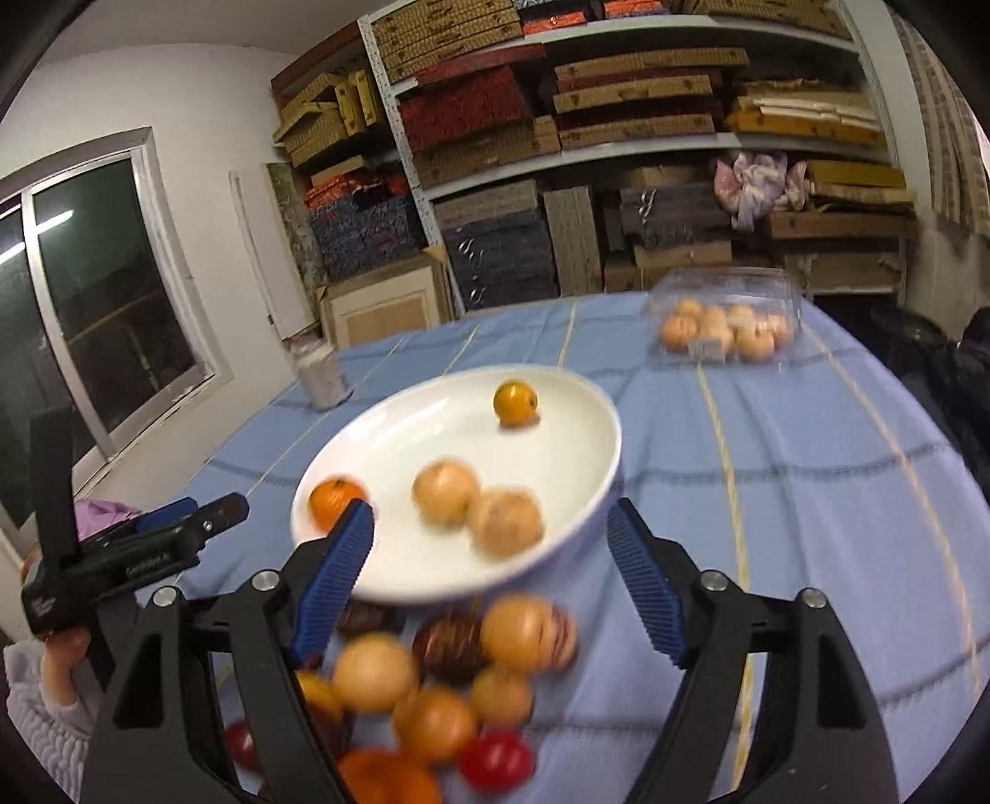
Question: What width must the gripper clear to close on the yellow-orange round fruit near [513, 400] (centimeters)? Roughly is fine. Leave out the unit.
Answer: 4

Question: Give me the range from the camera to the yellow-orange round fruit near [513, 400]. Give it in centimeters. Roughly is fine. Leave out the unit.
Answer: 32

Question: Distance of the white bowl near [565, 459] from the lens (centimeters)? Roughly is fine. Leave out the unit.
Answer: 28

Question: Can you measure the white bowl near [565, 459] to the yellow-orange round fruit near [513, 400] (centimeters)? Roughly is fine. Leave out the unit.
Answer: 7

